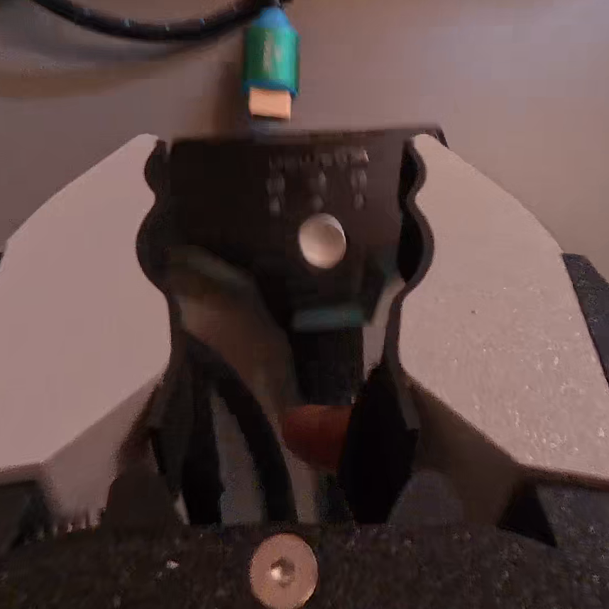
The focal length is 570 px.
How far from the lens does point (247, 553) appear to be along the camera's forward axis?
58 mm

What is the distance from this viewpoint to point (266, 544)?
0.058 m

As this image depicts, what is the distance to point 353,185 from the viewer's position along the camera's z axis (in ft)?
0.577

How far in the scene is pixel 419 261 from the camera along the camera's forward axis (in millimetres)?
97

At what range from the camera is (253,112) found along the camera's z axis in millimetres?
185

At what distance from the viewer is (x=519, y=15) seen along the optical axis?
224mm

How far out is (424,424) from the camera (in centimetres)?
7.5
